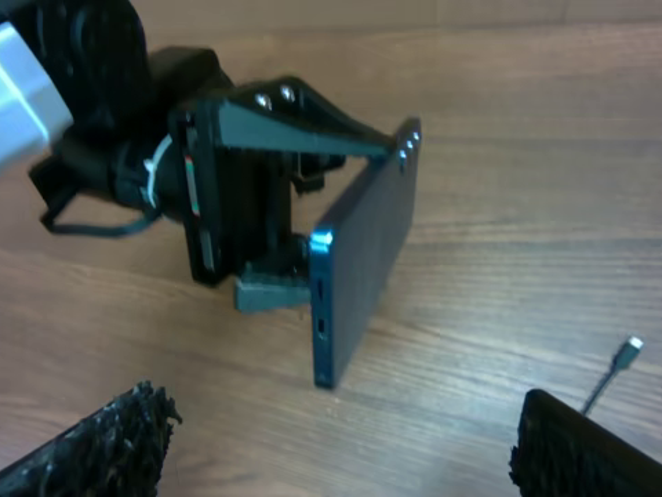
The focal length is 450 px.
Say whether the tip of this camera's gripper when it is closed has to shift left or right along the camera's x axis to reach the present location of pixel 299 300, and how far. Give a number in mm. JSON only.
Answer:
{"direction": "left", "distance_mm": 20}

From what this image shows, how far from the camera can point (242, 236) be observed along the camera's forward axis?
249mm

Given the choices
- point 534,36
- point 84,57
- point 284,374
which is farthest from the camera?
point 534,36

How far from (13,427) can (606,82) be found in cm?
75.4

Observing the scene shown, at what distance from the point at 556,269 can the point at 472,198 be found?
10.8cm

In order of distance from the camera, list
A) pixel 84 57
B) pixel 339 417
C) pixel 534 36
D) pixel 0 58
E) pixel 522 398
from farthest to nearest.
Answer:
pixel 534 36 → pixel 339 417 → pixel 522 398 → pixel 84 57 → pixel 0 58

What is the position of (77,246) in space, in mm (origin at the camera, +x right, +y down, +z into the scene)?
(-329, -3, 592)

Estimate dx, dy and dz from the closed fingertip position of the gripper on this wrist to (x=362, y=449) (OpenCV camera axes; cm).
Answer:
(2.5, 14.4, 30.1)

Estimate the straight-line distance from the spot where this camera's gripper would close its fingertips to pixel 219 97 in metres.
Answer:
0.15

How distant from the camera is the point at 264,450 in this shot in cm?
42.2

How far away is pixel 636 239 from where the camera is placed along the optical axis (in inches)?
15.42

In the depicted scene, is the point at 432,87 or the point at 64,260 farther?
the point at 64,260

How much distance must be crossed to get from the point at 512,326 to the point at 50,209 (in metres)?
0.37

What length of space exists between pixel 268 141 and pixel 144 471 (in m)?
0.15

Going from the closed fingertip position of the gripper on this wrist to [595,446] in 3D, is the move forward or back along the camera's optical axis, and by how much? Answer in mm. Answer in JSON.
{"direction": "back", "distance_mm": 28}

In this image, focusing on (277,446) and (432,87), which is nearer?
(277,446)

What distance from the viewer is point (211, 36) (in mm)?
677

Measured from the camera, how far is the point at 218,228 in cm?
22.9

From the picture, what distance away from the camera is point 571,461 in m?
0.07

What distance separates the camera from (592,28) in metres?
0.49

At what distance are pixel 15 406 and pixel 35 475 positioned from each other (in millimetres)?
587

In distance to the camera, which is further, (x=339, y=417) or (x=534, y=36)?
(x=534, y=36)

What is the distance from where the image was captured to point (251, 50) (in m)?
0.64

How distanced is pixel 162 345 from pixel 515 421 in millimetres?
365

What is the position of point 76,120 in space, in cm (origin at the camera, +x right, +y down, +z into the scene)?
(-12.7, -6.4, 22.7)

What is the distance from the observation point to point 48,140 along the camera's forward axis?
0.22 m

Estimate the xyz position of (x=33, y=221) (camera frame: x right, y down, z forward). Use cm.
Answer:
(-41.3, -3.8, 63.4)
